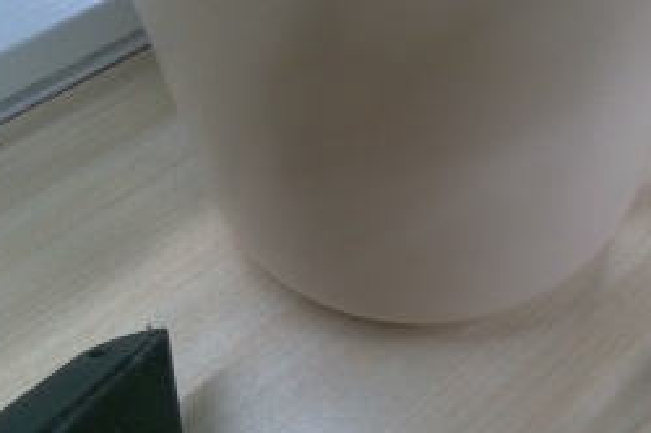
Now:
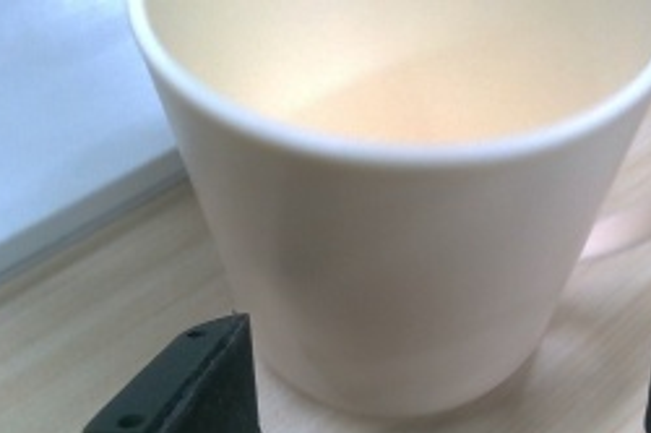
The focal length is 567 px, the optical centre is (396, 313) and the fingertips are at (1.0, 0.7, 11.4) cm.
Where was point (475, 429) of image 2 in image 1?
[535, 342]
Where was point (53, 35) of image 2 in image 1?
out of view
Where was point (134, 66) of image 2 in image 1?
out of view
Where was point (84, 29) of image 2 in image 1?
out of view
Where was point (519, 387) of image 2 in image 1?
[592, 286]
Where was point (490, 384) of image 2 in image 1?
[552, 284]
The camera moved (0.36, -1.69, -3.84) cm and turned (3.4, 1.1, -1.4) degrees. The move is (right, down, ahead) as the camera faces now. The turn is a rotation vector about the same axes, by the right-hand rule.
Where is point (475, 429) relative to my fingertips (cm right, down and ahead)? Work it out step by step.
Same point in image 1: (535, 342)
Lens distortion: small
Corrected for the turn = (535, 342) rotated by (-3.4, -1.1, 1.4) degrees = (523, 379)
Disparity in y = 379 - 429 = -50 px
Pixels from centre = 379 - 313 = 66 px
Depth = (focal length × move down - pixels from centre × move ahead) / disparity = (567 × (-1.69) - 66 × (-3.84)) / (-50) = (-958.23 - (-253.44)) / (-50) = -704.79 / (-50) = 14.1 cm
Right of the camera = (x - centre x) × depth / focal length = (475 - 396) × 14.1 / 567 = 2.0 cm
Down from the camera = (y - centre y) × depth / focal length = (429 - 313) × 14.1 / 567 = 2.9 cm
Offset = (right, down, depth) - fingertips = (2.0, 2.9, 14.1) - (1.0, 0.7, 11.4) = (1.0, 2.2, 2.7) cm
Between the fingers? no
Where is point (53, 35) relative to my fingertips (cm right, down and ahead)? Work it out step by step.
Same point in image 1: out of view, so can't triangulate
Depth ≈ 19.1 cm
Right of the camera ≈ -11.7 cm
Down from the camera ≈ -9.5 cm
Offset = (right, down, depth) - fingertips = (-11.7, -9.5, 19.1) - (1.0, 0.7, 11.4) = (-12.7, -10.2, 7.7) cm
Between the fingers? no
